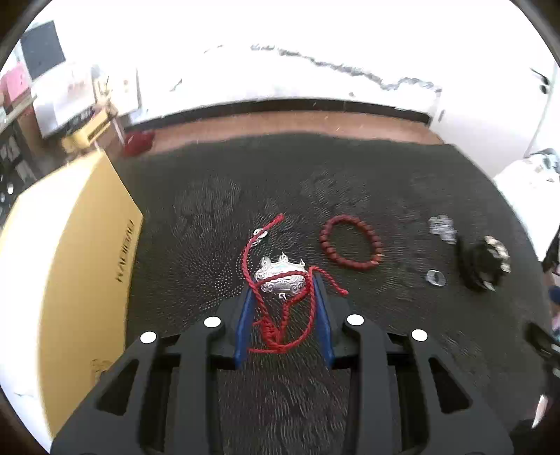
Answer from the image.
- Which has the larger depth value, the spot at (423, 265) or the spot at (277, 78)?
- The spot at (277, 78).
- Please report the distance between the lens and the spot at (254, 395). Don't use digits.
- Five inches.
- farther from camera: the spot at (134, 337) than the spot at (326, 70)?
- No.
